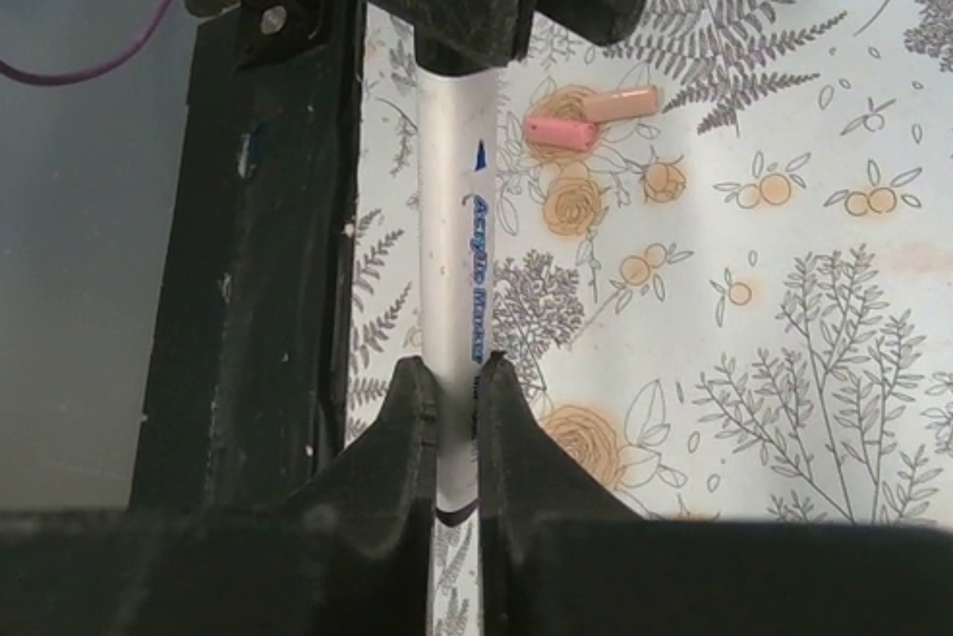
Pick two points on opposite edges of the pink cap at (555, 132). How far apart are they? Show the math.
True size ≈ 3.2 cm
Opposite edges: (525, 127), (596, 139)
Size in the image = √((596 - 525)² + (139 - 127)²) = 72 px
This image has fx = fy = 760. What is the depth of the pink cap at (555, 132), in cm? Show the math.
Depth = focal length · true size / size in the image = 760 · 3.2 / 72 = 33.8 cm
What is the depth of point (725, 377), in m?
0.273
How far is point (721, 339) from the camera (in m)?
0.278
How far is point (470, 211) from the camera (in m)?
0.123
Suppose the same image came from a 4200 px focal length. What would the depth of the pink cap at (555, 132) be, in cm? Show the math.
Depth = focal length · true size / size in the image = 4200 · 3.2 / 72 = 186.7 cm
